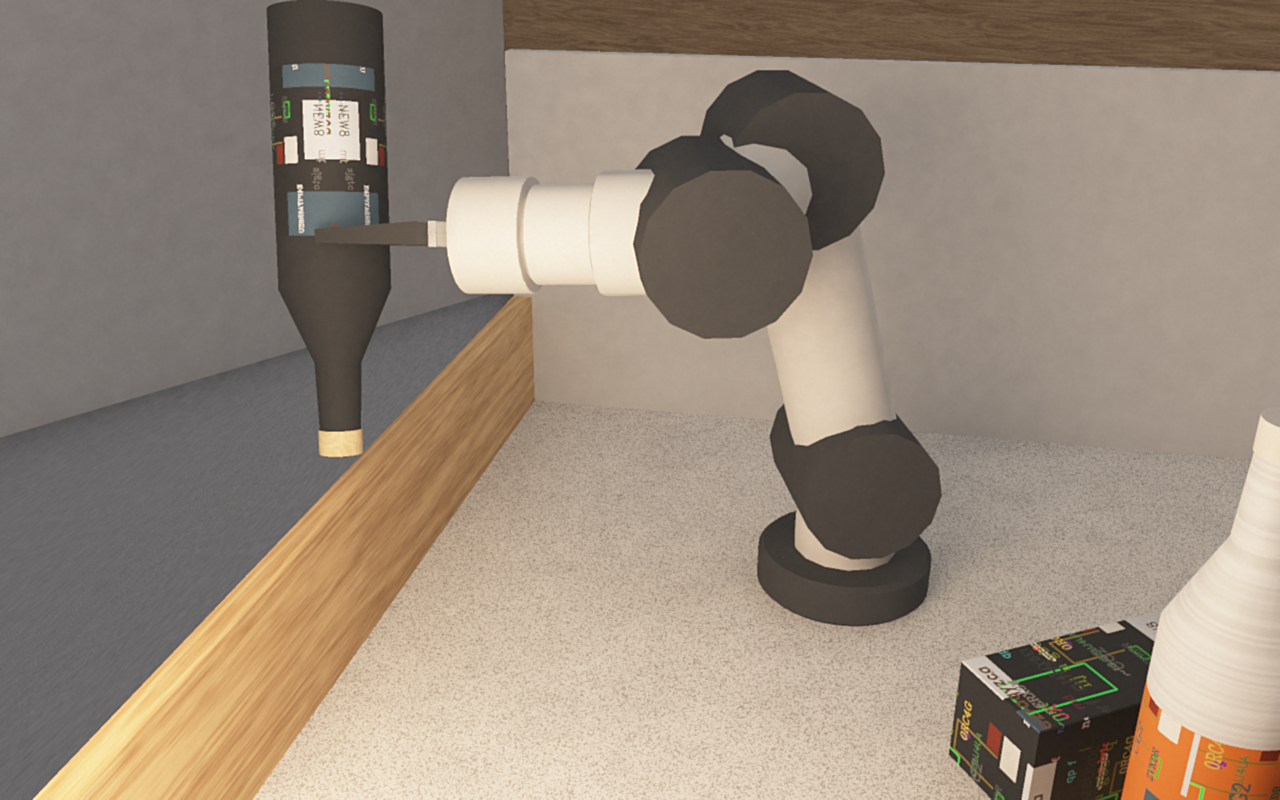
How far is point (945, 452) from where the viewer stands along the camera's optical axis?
119.0 centimetres

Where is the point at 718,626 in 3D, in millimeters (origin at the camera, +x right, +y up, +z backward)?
(61, -175, -899)

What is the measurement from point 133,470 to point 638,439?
2.39 meters

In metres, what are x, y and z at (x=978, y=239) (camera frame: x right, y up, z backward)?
(0.333, 0.158, -1.147)

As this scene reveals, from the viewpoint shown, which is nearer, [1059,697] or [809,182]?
[1059,697]

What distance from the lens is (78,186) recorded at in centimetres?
333.4

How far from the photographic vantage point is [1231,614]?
1.759ft

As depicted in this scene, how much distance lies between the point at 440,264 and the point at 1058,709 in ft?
12.85

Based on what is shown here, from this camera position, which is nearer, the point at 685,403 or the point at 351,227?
the point at 351,227

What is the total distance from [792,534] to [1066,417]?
15.91 inches

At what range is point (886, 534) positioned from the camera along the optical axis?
0.88m

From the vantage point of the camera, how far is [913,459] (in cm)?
85.7

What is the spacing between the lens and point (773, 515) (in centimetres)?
106.4

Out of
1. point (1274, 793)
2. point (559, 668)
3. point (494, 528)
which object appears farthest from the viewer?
point (494, 528)

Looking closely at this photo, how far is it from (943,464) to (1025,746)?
506 millimetres

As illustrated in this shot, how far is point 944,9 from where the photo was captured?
3.17 m

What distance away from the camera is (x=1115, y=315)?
1.15m
